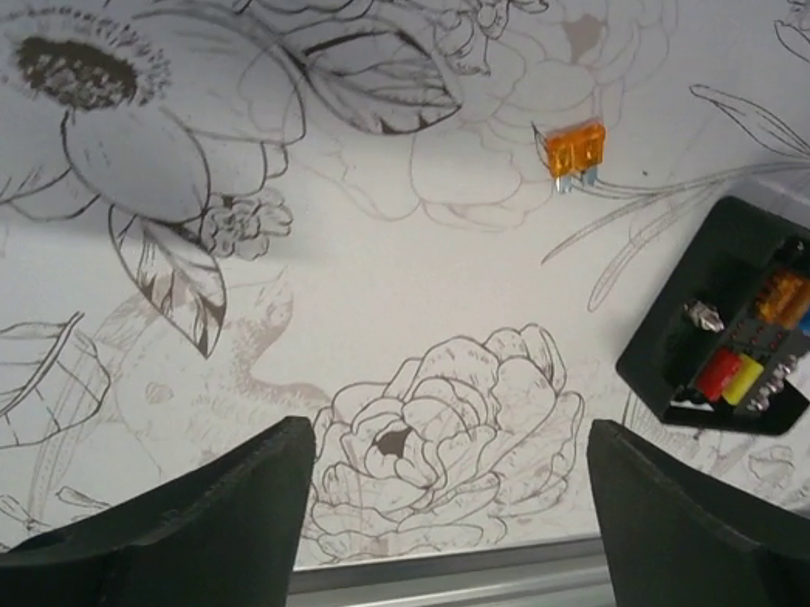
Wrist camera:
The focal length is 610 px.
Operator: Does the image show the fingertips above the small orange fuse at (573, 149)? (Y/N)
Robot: N.
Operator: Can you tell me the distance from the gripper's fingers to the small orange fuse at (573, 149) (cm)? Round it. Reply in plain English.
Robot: 10 centimetres, roughly.
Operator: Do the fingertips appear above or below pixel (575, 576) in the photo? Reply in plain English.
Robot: The fingertips appear above pixel (575, 576) in the photo.
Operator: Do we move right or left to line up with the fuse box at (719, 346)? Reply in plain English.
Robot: Right, that's it.
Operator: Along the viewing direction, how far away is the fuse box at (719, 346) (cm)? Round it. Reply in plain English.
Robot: Roughly 23 centimetres.
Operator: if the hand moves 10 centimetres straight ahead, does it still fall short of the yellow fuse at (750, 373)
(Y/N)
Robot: N
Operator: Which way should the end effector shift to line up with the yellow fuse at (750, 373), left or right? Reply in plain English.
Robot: Pretty sure it's right.
